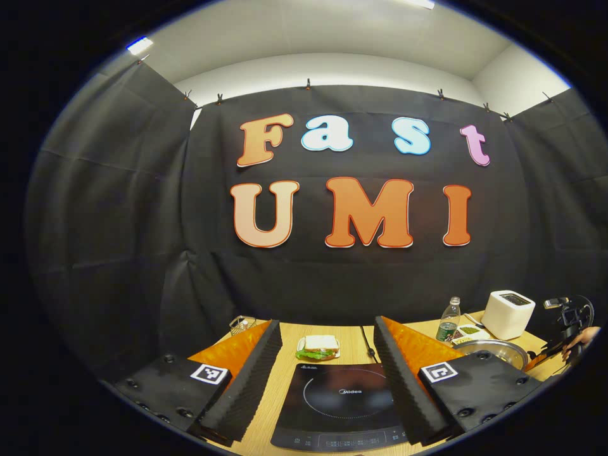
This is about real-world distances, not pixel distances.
How distant is the point at x=245, y=361 from the point at x=270, y=184? No need to be exact.
822 mm or so.

is the point at x=270, y=184 closer than 1100 mm to the camera
(yes/no)
yes

dist the point at x=425, y=119 to the point at x=330, y=301? No need to be exact.
Just about 1052 mm.

